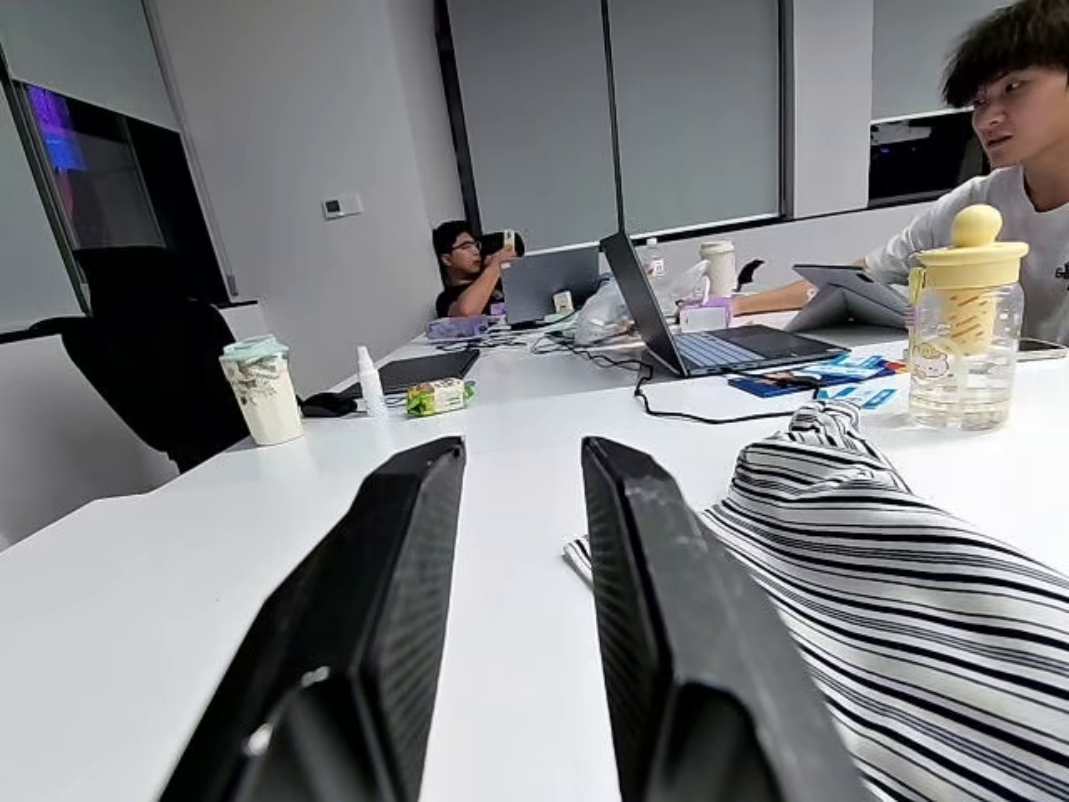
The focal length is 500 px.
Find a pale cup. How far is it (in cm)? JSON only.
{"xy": [259, 390], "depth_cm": 68.5}
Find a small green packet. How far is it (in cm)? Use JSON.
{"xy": [438, 396], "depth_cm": 76.0}
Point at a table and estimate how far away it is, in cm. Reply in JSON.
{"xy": [167, 552], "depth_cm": 47.3}
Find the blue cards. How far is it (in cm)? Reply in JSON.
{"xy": [834, 373], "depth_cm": 66.6}
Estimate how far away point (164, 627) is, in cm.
36.3
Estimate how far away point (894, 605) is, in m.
0.243
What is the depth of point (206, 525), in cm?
51.9
